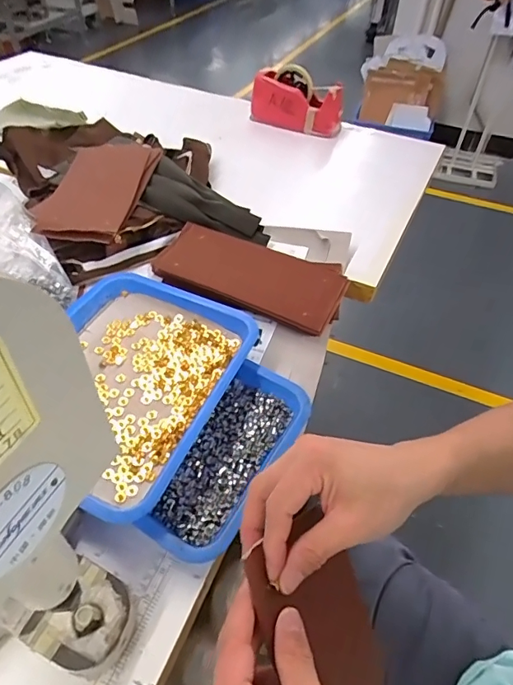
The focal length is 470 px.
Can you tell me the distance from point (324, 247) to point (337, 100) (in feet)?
1.38

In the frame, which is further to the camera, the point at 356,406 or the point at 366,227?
the point at 356,406

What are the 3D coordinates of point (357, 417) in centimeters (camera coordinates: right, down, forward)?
(31.5, 23.3, 145.8)

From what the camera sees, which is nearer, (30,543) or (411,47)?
(30,543)

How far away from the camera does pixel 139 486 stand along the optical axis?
0.45 meters

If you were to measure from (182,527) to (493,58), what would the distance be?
7.199ft

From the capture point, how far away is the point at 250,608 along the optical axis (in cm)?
29.1

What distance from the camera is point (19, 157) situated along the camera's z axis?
802 millimetres

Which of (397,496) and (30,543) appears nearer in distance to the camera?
(30,543)

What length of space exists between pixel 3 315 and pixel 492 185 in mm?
2441

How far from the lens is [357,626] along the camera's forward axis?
20.96 inches

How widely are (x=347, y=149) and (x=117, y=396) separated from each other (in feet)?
2.53

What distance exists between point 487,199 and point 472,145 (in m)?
0.38

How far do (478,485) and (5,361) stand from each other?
35.7 centimetres

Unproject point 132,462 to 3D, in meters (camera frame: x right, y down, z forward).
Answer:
(-0.122, 0.118, 0.460)

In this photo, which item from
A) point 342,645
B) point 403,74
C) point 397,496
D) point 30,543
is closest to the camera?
point 30,543

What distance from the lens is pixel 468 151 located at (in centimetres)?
228.7

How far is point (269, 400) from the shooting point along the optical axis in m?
0.54

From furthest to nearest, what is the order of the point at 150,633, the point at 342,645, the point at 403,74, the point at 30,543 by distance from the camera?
the point at 403,74, the point at 342,645, the point at 150,633, the point at 30,543

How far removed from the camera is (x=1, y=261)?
0.62 meters

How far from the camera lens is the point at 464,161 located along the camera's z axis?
87.64 inches

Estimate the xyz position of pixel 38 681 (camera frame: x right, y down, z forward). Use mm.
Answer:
(-172, 267, 370)

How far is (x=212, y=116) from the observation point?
0.95 meters
